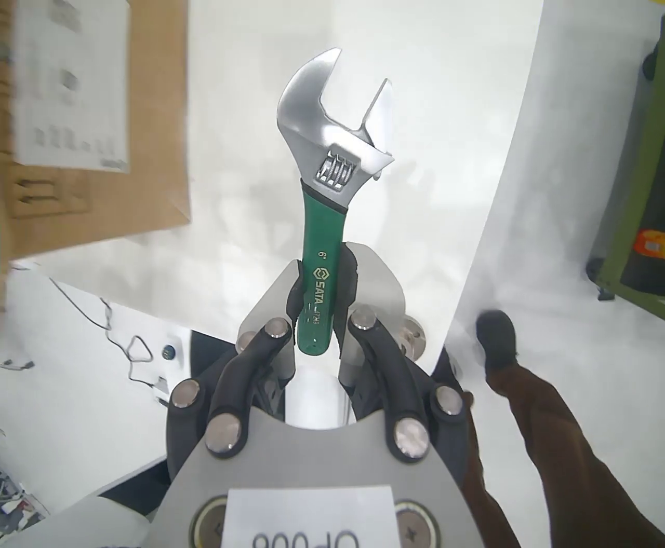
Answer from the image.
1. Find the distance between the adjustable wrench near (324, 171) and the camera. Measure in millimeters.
87 mm or so.
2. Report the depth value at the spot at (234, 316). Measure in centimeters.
30.7 cm from the camera.
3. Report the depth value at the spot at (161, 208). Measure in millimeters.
The camera is 243 mm from the spot at (161, 208).
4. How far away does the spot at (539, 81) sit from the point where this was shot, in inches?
It's 25.3 in away.
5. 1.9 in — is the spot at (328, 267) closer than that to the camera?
no
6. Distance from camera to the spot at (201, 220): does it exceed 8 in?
yes
